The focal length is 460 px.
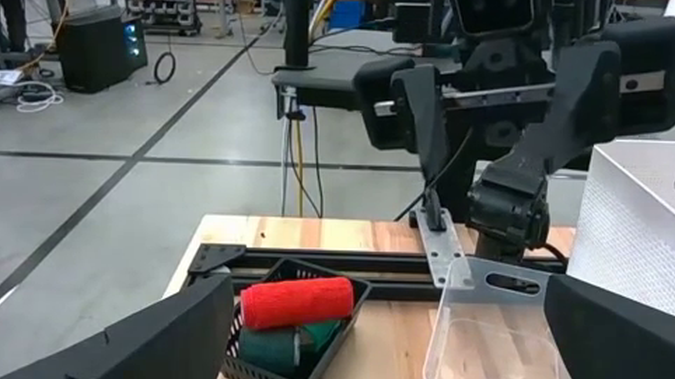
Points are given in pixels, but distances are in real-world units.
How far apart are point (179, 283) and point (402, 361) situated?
0.277 m

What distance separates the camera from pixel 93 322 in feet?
5.408

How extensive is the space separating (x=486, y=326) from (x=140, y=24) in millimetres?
4857

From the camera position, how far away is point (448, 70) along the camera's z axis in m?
0.295

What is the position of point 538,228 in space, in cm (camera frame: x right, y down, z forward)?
(22.8, 4.5, 50.4)

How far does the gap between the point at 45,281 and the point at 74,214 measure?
539 mm

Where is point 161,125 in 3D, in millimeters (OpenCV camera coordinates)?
(-1291, -471, 3395)

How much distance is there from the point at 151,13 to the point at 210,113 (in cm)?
261.7

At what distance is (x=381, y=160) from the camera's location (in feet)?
9.560

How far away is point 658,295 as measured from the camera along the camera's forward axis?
337mm

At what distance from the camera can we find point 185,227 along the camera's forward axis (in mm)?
2213

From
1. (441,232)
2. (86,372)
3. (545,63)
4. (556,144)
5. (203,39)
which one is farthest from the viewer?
(203,39)

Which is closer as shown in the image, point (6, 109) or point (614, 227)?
point (614, 227)

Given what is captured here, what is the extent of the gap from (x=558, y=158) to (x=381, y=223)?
0.480 metres

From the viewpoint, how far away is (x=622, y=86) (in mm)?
247

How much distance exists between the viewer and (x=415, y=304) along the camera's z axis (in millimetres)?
536

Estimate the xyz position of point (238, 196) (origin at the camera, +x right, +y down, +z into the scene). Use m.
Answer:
(-0.534, 0.040, 2.482)

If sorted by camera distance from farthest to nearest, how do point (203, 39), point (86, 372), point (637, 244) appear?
point (203, 39), point (637, 244), point (86, 372)

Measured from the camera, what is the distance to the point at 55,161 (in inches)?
112.16

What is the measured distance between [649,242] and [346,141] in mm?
2859

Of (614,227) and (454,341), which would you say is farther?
(454,341)

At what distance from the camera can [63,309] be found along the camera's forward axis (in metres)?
1.706

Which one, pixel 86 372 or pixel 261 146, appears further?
pixel 261 146
